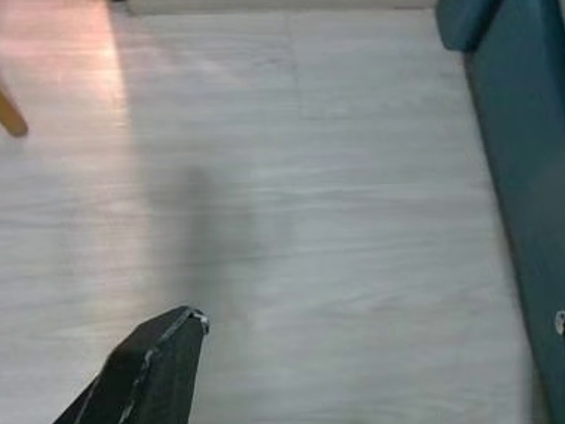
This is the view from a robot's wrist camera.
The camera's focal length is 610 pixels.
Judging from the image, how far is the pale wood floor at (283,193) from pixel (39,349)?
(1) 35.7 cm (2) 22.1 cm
1
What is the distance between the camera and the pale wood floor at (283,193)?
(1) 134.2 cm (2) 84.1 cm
2
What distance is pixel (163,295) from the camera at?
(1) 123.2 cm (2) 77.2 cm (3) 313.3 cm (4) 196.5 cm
2
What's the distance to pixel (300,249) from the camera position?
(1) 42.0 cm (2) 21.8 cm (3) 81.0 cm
3
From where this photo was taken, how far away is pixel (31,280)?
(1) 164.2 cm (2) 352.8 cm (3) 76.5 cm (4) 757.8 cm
3
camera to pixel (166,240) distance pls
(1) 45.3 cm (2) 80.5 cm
2
